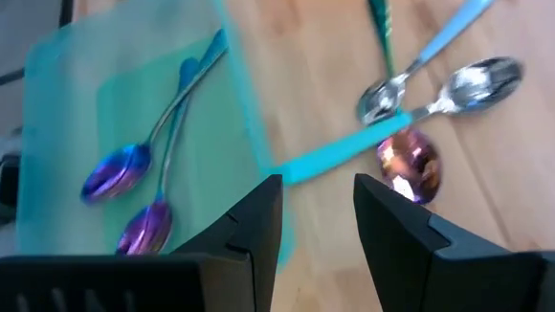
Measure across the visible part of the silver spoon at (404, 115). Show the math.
Physical size ≈ 18.8 cm
Endpoints: (279, 166), (521, 69)
Apparent size = √((521 - 279)² + (166 - 69)²) = 261 px
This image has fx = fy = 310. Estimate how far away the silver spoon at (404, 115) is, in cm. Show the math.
Depth = focal length × physical size / apparent size = 310 × 18.8 / 261 = 22.3 cm
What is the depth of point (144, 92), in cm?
31.7
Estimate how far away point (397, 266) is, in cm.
7.5
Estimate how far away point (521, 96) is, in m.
0.230
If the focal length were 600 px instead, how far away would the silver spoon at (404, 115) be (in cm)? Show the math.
Depth = focal length × physical size / apparent size = 600 × 18.8 / 261 = 43.2 cm
